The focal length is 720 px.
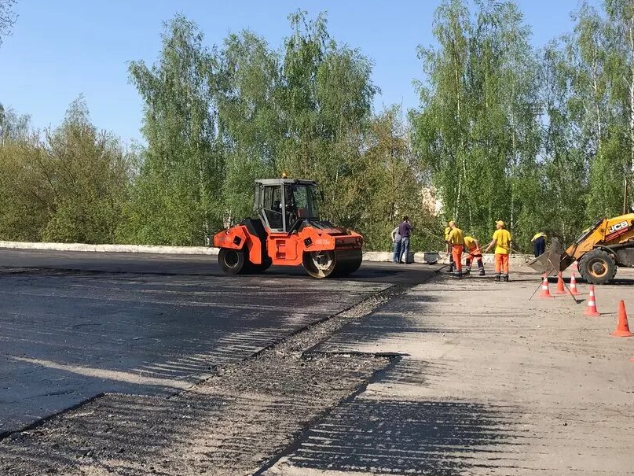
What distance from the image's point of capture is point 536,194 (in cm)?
3574

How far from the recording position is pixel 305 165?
39592mm

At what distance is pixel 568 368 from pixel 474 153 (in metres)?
28.5

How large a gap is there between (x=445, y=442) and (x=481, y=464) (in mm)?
498

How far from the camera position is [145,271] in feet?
73.9

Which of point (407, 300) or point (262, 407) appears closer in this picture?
point (262, 407)

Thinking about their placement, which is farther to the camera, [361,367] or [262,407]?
[361,367]

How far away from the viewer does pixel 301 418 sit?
19.7 ft

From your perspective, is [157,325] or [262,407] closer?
[262,407]

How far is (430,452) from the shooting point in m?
5.10

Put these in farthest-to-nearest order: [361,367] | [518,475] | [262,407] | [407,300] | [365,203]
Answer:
[365,203]
[407,300]
[361,367]
[262,407]
[518,475]

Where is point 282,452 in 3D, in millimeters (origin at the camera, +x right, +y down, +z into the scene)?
(-239, 1481, 5090)

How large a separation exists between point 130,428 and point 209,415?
668 millimetres

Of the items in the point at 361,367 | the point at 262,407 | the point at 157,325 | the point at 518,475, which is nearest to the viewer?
the point at 518,475

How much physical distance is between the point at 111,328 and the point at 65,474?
635cm

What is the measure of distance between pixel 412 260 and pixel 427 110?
1203cm

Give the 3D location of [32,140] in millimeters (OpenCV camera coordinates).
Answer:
(-18996, -6522, 48252)

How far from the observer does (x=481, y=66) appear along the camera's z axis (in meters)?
36.6

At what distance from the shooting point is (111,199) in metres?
45.6

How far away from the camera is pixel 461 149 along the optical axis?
36032 mm

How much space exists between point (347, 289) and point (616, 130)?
73.0ft

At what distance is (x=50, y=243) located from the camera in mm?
40839

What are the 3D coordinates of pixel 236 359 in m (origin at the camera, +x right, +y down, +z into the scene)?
(-0.93, 1.41, 8.45)
